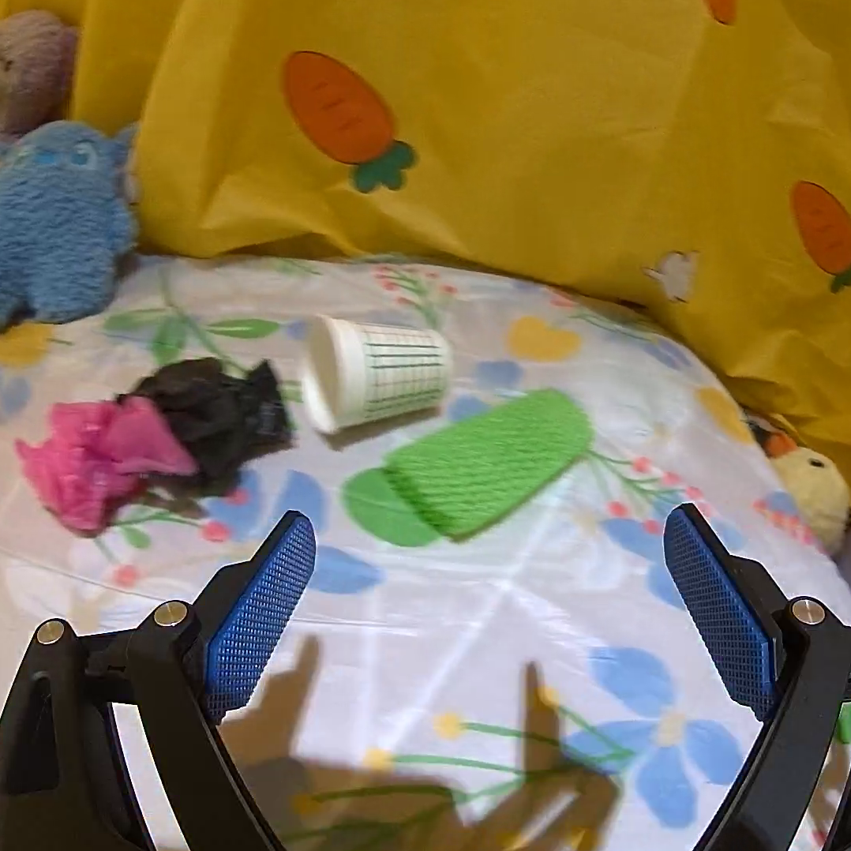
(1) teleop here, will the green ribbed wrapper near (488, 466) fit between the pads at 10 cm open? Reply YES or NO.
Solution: YES
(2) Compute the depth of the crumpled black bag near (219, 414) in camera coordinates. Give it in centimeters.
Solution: 18.4
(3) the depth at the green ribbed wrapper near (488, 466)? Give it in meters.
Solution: 0.256
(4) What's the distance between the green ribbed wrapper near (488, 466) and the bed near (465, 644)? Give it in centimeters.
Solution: 9.7
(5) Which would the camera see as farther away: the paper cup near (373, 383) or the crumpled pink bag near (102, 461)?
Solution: paper cup
